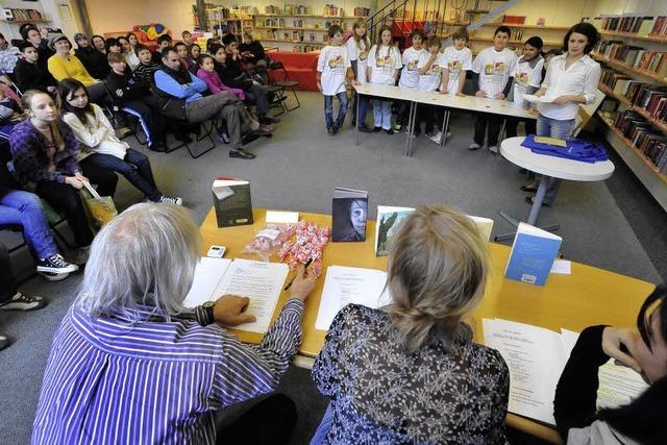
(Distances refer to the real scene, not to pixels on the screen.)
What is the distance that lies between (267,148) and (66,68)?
2.99m

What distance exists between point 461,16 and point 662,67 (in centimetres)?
510

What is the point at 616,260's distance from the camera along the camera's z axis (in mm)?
2816

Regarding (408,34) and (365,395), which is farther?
(408,34)

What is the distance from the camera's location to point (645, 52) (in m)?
4.42

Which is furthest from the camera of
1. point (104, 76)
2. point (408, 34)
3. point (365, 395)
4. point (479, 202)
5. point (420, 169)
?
point (408, 34)

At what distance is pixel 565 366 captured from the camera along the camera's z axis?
1.02 metres

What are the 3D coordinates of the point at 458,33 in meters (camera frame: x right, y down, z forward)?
(1.60, -2.43, 4.69)

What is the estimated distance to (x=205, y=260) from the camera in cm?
152

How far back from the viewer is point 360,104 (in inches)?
199

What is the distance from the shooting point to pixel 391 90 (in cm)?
480

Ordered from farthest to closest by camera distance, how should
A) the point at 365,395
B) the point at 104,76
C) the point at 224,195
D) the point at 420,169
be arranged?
the point at 104,76 > the point at 420,169 > the point at 224,195 > the point at 365,395

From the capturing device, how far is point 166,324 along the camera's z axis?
88cm

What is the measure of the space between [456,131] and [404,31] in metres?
3.29

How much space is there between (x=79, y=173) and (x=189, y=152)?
1883 mm

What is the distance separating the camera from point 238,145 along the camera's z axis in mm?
4453

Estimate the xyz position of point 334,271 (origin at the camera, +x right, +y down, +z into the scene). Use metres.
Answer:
(0.00, 0.20, 1.47)

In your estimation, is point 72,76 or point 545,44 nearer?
point 72,76

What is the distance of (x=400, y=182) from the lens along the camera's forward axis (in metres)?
3.90

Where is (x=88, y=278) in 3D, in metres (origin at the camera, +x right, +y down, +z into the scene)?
(-0.59, 0.14, 0.88)

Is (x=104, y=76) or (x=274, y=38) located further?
(x=274, y=38)

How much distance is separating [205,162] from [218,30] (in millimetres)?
5925

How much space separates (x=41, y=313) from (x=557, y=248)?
2784 millimetres
